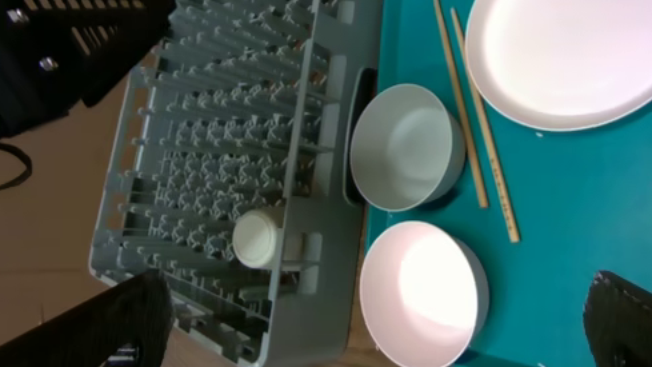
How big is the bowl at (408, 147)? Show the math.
True span ≈ 11.6 cm
Opposite edges: (386, 90), (423, 201)
Span in pixels = √((423 − 386)² + (201 − 90)²) = 117 px
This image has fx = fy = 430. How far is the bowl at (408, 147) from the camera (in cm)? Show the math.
Depth = focal length × true span / span in pixels = 430 × 11.6 / 117 = 42.6 cm
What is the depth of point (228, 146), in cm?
61.9
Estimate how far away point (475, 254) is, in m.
0.38
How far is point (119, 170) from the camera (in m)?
0.74
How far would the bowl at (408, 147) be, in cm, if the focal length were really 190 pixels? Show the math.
Depth = focal length × true span / span in pixels = 190 × 11.6 / 117 = 18.8 cm
